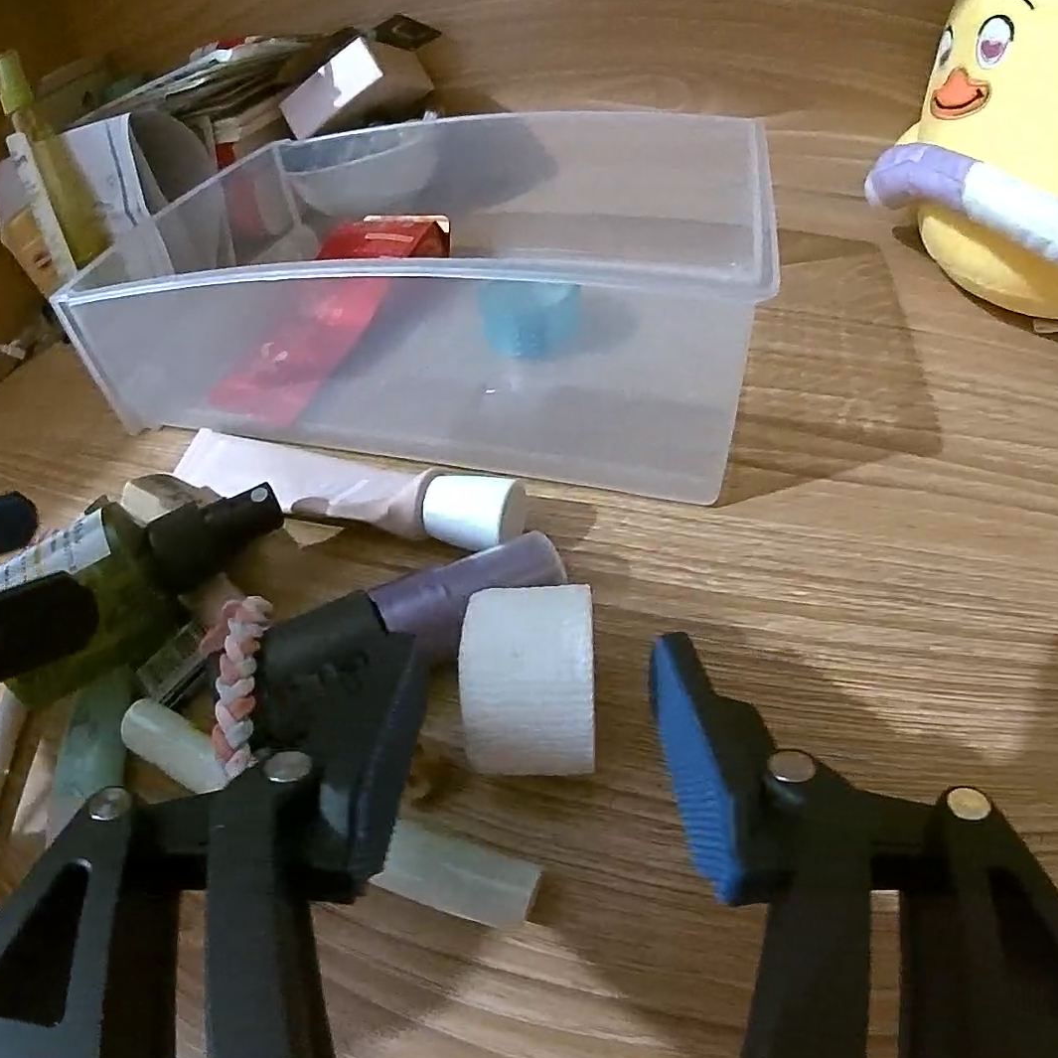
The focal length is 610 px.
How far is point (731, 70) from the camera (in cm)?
28.7
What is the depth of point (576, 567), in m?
0.164
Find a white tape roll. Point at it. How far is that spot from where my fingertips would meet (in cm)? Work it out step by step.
Where the fingertips would meet: pixel (538, 666), depth ≈ 12.9 cm
White tape roll: pixel (525, 666), depth ≈ 10.7 cm
Forward = object depth - fingertip depth = 10.7 - 12.9 = -2.2 cm
Right of the fingertips ≈ -0.3 cm
Down from the fingertips ≈ -0.6 cm
Distance = sqrt(forward^2 + right^2 + down^2) = sqrt((-2.2)^2 + (-0.3)^2 + (-0.6)^2) = 2.3 cm
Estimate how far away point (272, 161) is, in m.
0.279
